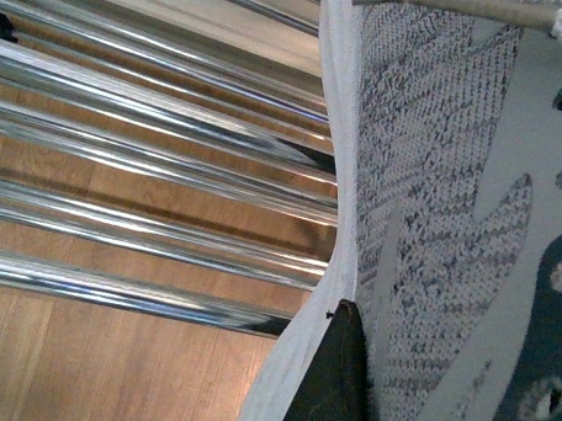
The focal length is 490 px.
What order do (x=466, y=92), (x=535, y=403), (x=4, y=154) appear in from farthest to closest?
(x=4, y=154), (x=466, y=92), (x=535, y=403)

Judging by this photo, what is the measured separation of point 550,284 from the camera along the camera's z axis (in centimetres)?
5.9

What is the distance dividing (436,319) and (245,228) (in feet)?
1.773

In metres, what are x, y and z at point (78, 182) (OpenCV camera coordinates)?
(-0.227, -0.031, 0.570)

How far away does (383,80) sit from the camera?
97 millimetres

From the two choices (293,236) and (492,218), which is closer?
(492,218)

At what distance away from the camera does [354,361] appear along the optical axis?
0.076 m

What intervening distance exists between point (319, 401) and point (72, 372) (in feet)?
1.929

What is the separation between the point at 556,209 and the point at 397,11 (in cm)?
5.2

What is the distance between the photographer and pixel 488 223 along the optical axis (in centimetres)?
6.9

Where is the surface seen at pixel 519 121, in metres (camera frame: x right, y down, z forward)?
(0.035, -0.013, 0.070)

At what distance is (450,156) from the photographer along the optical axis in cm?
7.7

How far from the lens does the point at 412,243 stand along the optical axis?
7.9 centimetres

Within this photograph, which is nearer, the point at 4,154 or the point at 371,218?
the point at 371,218

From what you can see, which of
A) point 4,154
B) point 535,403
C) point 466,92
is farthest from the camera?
point 4,154

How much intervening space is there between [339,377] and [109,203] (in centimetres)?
54.0

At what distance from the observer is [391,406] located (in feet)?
0.235

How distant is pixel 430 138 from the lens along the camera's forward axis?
0.268ft

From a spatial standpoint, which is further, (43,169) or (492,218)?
(43,169)

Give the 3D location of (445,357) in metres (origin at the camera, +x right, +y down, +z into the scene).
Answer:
(0.023, 0.021, 0.068)

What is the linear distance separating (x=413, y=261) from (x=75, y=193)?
1.808ft

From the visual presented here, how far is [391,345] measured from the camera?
76 millimetres

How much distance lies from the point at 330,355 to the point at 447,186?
32 millimetres
